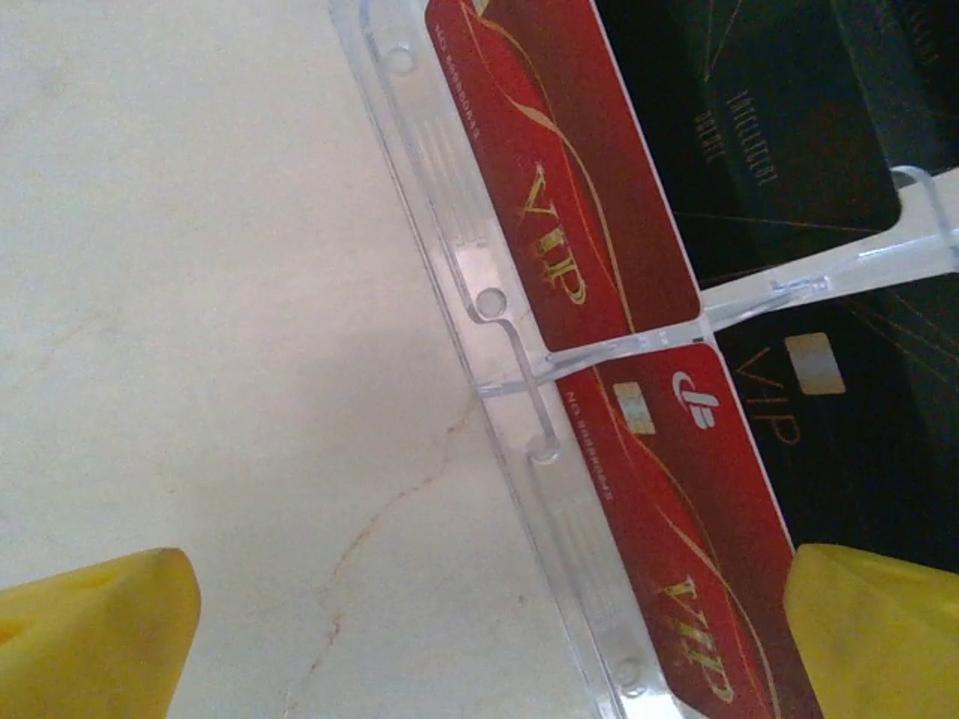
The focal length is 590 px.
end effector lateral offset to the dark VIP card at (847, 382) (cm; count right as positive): +6
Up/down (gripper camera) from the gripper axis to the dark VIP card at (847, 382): up
